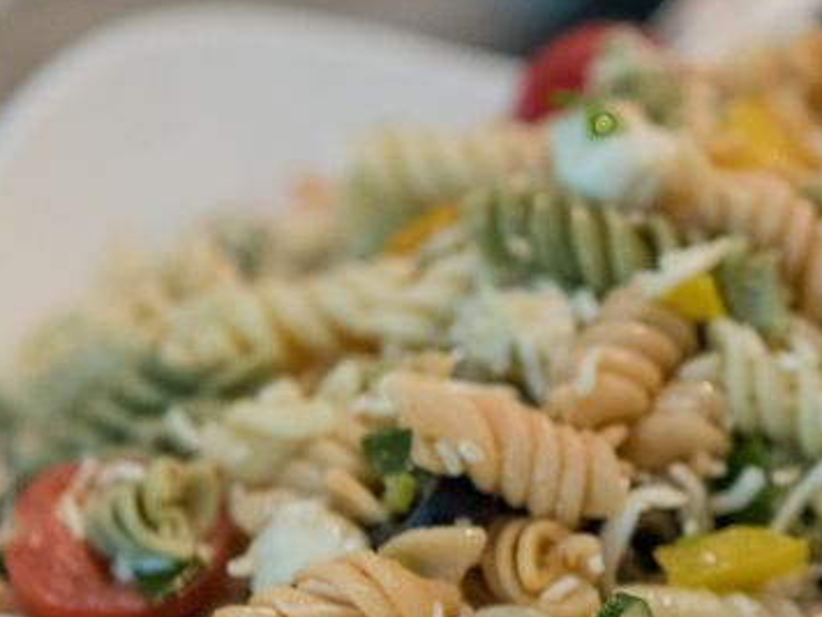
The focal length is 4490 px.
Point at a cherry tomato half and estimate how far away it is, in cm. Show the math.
Location: (88, 576)
Opposite edges: (8, 541), (204, 606)
Size in the image = √((204 − 8)² + (606 − 541)²) = 206 px
Actual size ≈ 3.1 cm
Depth = focal length × actual size / size in the image = 4490 × 3.1 / 206 = 67.6 cm
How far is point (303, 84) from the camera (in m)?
0.87
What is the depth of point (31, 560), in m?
0.69
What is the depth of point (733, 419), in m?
0.69
